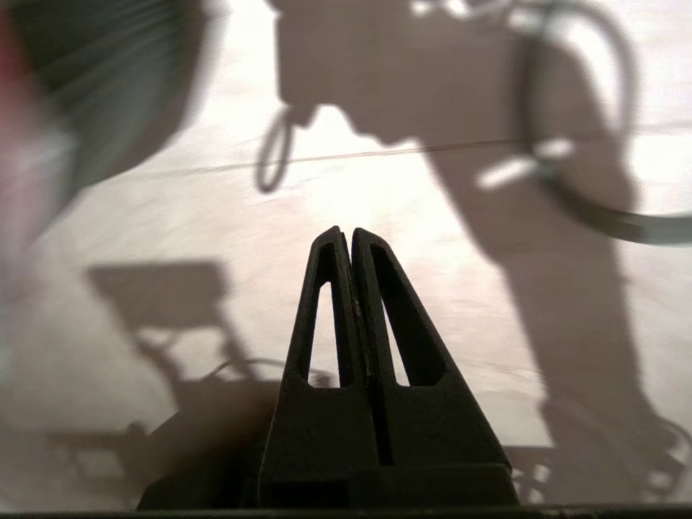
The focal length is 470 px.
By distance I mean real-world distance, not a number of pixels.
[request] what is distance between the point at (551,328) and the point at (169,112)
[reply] 38.5 cm
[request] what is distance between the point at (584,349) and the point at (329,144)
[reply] 31.2 cm
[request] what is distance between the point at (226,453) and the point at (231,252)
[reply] 34.1 cm
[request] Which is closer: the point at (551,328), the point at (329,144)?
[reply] the point at (329,144)
